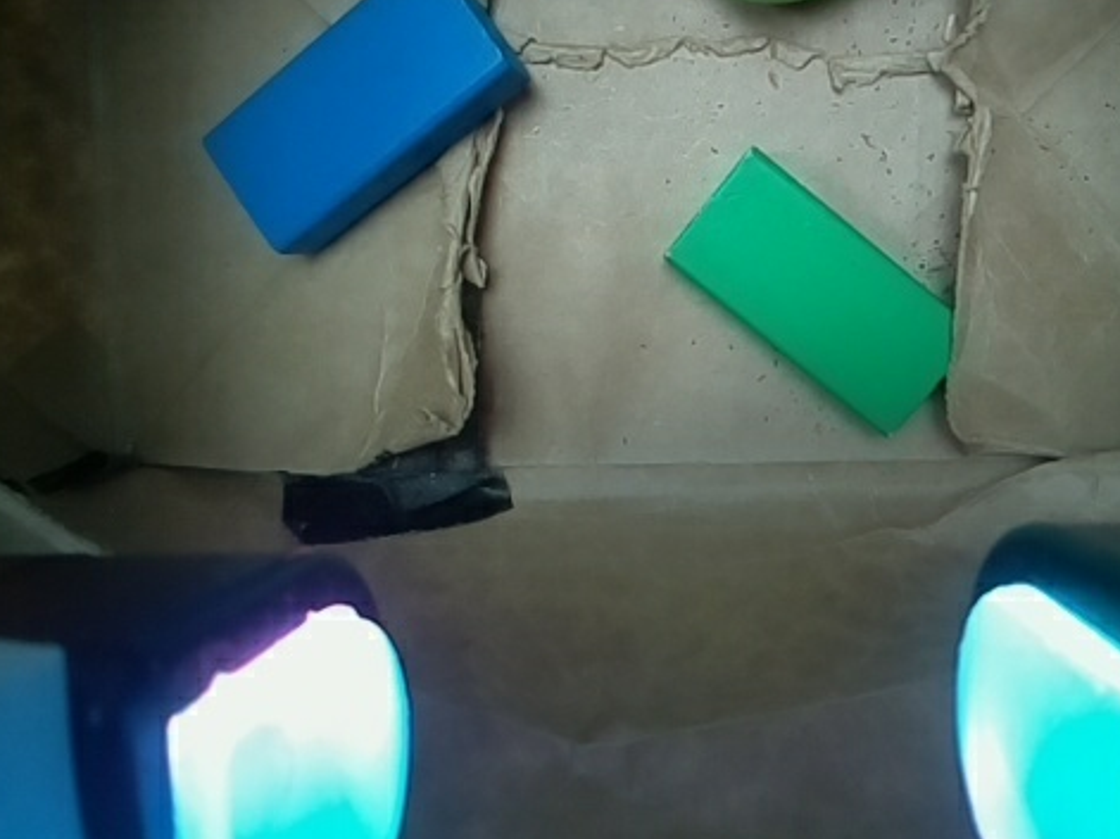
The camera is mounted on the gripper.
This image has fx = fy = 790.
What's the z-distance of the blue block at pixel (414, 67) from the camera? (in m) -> Looks like 0.159 m.
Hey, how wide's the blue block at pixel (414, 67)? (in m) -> It measures about 0.034 m.
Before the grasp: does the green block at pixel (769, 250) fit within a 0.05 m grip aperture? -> yes
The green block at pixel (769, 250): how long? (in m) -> Maybe 0.062 m.
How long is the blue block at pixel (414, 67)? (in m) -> About 0.066 m, I think.
